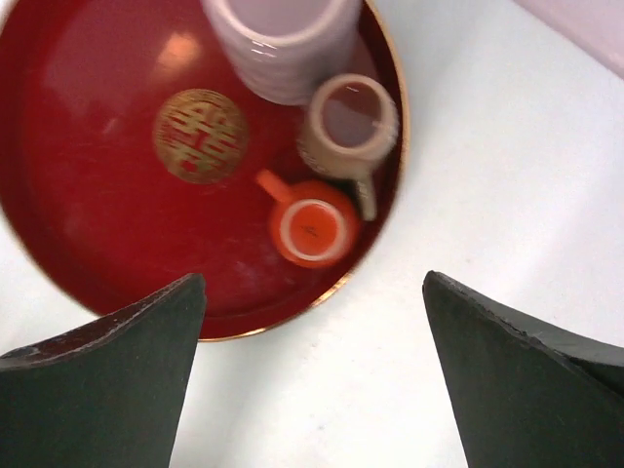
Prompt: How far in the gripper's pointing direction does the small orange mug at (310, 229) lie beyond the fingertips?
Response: ~7.0 centimeters.

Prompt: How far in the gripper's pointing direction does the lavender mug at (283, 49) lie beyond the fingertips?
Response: ~11.9 centimeters.

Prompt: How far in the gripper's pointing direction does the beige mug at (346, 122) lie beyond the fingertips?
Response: ~9.2 centimeters.

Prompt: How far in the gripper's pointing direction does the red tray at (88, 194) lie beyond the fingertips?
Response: ~12.7 centimeters.

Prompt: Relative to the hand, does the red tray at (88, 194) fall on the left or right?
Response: Left.

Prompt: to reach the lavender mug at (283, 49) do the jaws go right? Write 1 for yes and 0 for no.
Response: 0

